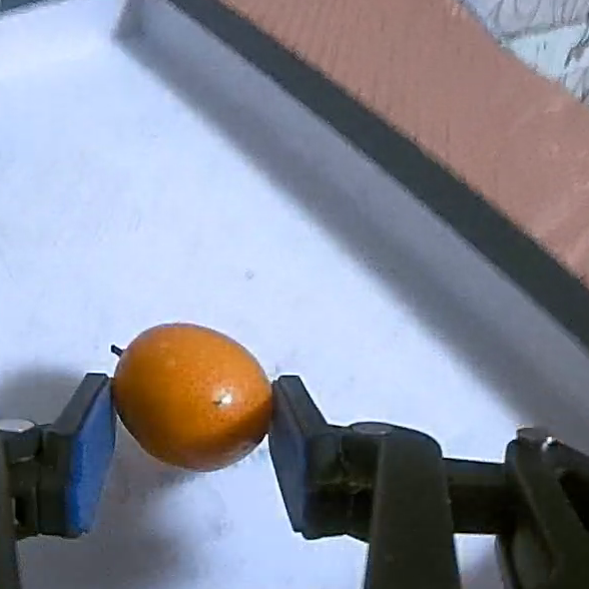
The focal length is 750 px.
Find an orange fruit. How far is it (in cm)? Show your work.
Pixel: (192, 393)
Endpoints: (170, 463), (214, 331)
Size in the image = sqrt((214 - 170)^2 + (463 - 331)^2) = 139 px
Real size ≈ 2.8 cm
Distance from the camera = focal length * real size / size in the image = 750 * 2.8 / 139 = 15.1 cm
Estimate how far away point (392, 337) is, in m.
0.230
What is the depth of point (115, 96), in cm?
30.8
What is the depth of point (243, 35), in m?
0.292
